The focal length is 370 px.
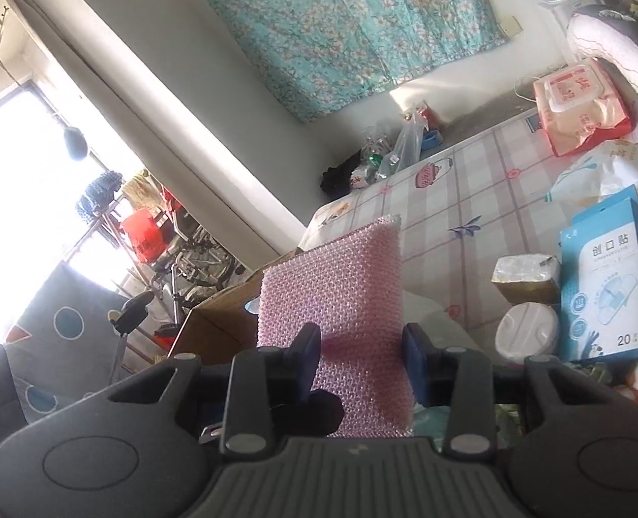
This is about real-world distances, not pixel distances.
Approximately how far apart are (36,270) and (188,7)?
6.921 feet

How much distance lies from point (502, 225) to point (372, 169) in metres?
1.555

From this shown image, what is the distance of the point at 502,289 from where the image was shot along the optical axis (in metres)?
0.287

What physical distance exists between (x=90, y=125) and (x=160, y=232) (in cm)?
124.3

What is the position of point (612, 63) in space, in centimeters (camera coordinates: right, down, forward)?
(41.9, -28.4, 37.0)

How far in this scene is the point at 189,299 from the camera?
2362 mm

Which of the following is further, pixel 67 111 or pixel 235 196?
pixel 67 111

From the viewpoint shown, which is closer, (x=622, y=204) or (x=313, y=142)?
(x=622, y=204)

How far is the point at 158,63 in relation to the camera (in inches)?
62.60

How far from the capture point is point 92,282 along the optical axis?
2.426 m

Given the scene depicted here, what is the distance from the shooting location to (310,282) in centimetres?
15.3

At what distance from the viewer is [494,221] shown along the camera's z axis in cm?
43.6

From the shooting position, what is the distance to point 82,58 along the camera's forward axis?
61.31 inches

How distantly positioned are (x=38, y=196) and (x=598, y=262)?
329.6 cm

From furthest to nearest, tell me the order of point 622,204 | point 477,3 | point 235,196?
1. point 235,196
2. point 477,3
3. point 622,204

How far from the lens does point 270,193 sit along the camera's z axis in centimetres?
192.1

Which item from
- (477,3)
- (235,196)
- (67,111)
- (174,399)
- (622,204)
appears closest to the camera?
(174,399)

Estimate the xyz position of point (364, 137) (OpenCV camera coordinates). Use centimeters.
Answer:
(26.1, -71.7, 215.2)

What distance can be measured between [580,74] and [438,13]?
1460 millimetres

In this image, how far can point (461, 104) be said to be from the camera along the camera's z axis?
181.5 cm

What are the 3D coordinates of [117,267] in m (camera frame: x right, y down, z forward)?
(-1.612, 0.082, 2.721)

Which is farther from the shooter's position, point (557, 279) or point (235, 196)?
point (235, 196)

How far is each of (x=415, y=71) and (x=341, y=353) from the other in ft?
6.530
